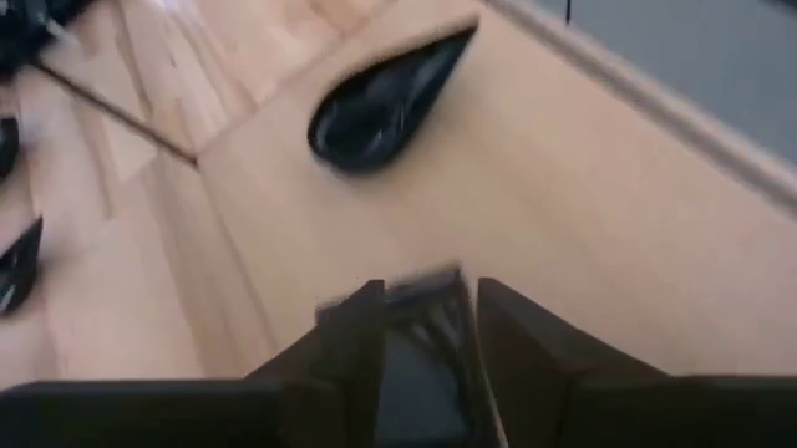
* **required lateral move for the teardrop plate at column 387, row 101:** Left
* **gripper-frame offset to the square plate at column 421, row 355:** 0.1 inches to the left / 1.7 inches down / 1.2 inches forward
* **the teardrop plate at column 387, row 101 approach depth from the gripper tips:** 4.5 inches
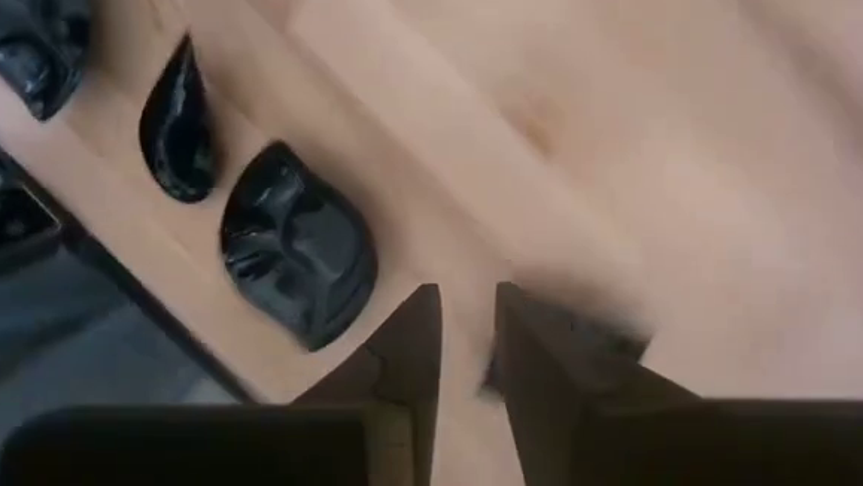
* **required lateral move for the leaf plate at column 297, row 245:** Left
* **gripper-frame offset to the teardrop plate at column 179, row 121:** 5.2 inches to the left / 0.7 inches up / 5.7 inches forward
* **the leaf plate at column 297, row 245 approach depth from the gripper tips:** 4.5 inches
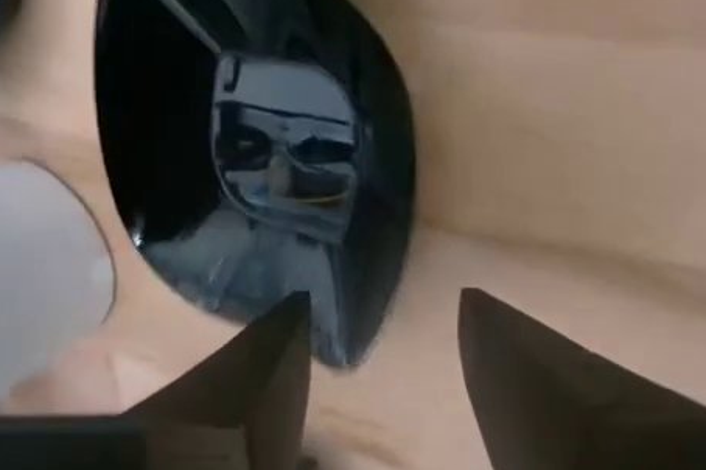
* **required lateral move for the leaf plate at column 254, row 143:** Left
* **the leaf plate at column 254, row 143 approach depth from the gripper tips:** 0.9 inches
